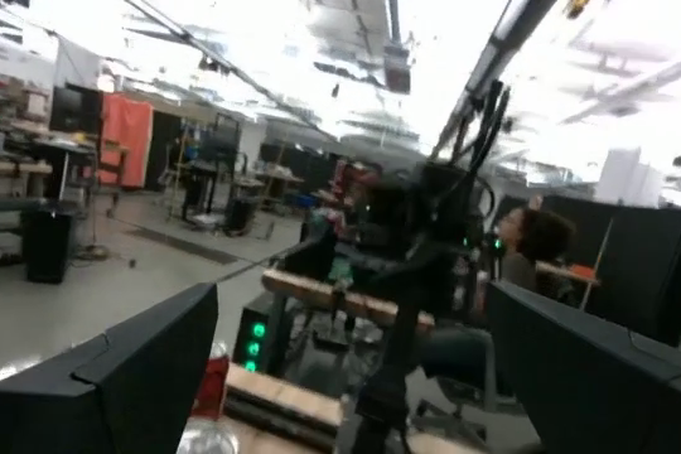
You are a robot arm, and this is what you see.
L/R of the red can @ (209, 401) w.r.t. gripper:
left
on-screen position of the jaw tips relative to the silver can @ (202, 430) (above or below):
above
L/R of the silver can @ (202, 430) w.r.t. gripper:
left
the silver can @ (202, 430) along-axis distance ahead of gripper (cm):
13.0
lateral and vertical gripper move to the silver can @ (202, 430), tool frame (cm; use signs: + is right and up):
-9.4, -18.1
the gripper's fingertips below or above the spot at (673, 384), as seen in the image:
above
